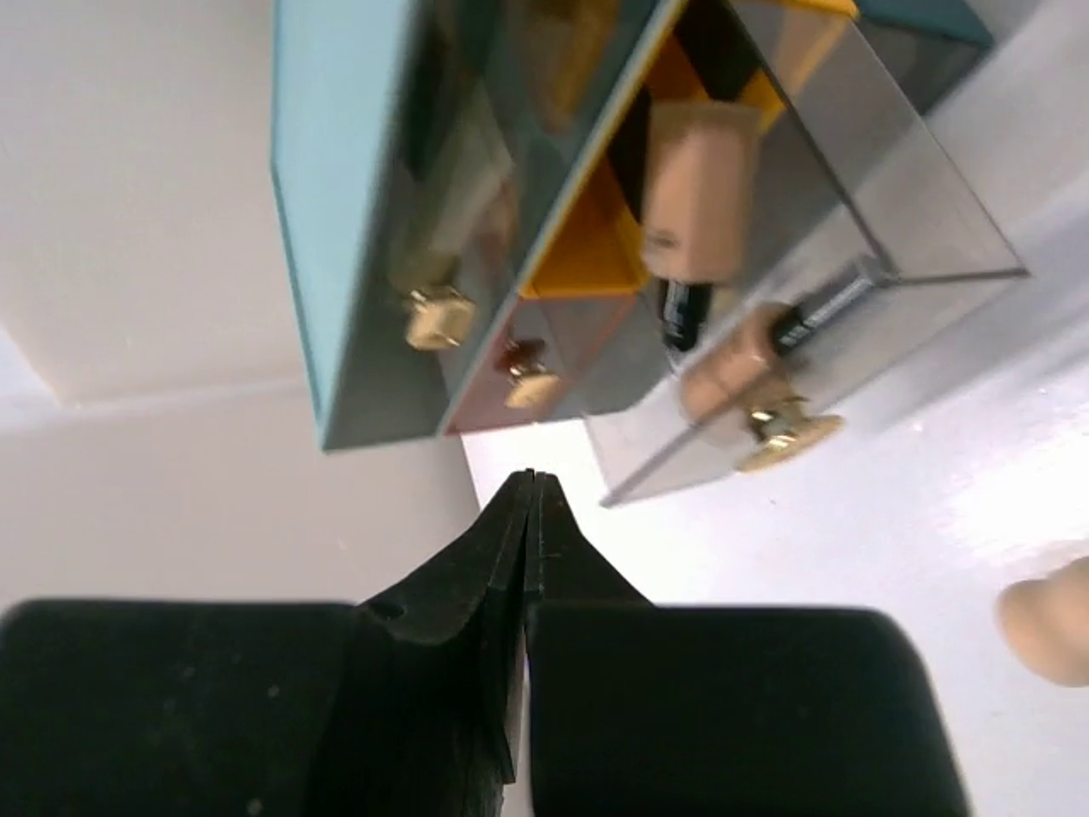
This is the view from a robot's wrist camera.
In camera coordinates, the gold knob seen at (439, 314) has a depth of 29.6 centimeters.
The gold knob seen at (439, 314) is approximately 2.6 centimeters in width.
